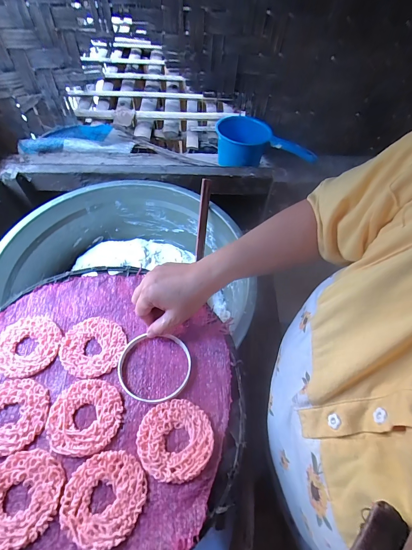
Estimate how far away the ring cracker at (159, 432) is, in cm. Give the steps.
Edges: (174, 399), (174, 483)
True span ~ 9.2 cm
Span in pixels = 483 - 399 = 84 px
Focal length ~ 290 px
Distance from the camera = focal length * true span / span in pixels = 290 * 9.2 / 84 = 31.8 cm
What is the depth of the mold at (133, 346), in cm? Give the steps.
Edges: (117, 368), (191, 368)
True span ~ 9.3 cm
Span in pixels = 191 - 117 = 74 px
Distance from the camera = focal length * true span / span in pixels = 290 * 9.3 / 74 = 36.4 cm
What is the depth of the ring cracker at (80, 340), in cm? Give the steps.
Edges: (59, 347), (125, 347)
True span ~ 8.6 cm
Span in pixels = 125 - 59 = 66 px
Distance from the camera = focal length * true span / span in pixels = 290 * 8.6 / 66 = 37.8 cm
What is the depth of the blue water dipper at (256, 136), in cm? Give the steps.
Edges: (217, 160), (316, 156)
True span ~ 22.4 cm
Span in pixels = sqrt((316 - 217)**2 + (160 - 156)**2) = 99 px
Distance from the camera = focal length * true span / span in pixels = 290 * 22.4 / 99 = 65.6 cm
